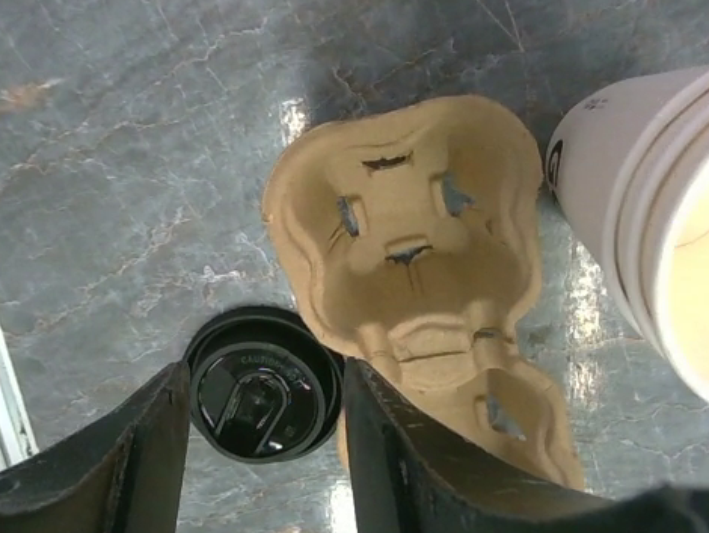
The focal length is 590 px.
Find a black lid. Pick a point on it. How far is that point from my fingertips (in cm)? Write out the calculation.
Where the fingertips would meet: pixel (266, 372), depth ≈ 14.9 cm
Black lid: pixel (266, 385), depth ≈ 29.8 cm
Ahead = object depth − fingertip depth = 29.8 − 14.9 = 14.9 cm
Right of the fingertips ≈ -0.2 cm
Down from the fingertips ≈ 2.5 cm
Distance = √(ahead² + right² + down²) = √(14.9² + (-0.2)² + 2.5²) = 15.1 cm
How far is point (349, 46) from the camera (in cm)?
25.2
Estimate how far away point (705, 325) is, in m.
0.13
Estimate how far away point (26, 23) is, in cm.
26.8
